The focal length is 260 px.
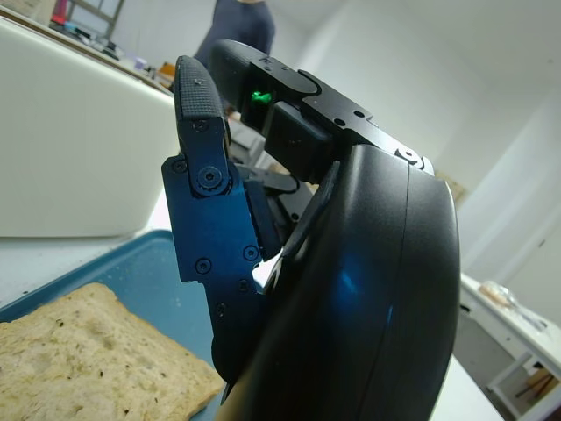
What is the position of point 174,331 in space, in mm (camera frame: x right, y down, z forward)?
(-85, 111, 231)

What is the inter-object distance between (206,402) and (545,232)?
4.818 metres

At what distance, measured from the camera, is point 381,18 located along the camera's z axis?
295.5 cm

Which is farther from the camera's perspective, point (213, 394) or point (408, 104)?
point (408, 104)

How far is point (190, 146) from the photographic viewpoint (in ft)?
0.241

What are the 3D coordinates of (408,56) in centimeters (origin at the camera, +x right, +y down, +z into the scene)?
(164.9, -178.3, 312.5)

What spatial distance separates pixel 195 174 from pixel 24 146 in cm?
20.7

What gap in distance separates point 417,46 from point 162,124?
3794 mm

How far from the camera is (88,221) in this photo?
0.262m

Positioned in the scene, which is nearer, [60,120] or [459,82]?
[60,120]

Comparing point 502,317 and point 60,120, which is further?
point 502,317

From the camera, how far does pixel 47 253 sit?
9.09 inches

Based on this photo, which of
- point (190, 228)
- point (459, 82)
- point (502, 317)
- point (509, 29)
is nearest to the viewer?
point (190, 228)

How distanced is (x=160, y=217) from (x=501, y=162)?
13.488 feet

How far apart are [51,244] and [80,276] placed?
0.051 meters

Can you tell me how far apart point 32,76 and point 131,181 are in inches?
4.69

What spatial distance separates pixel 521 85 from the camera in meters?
3.022

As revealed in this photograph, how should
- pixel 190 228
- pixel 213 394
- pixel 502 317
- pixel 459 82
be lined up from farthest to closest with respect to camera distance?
pixel 459 82 → pixel 502 317 → pixel 213 394 → pixel 190 228

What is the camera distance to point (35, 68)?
17.5 centimetres

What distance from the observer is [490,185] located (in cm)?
329.8

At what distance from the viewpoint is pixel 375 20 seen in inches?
116.91

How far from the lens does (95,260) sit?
0.786 feet

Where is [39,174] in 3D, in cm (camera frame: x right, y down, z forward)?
(-18.7, -2.5, 21.0)
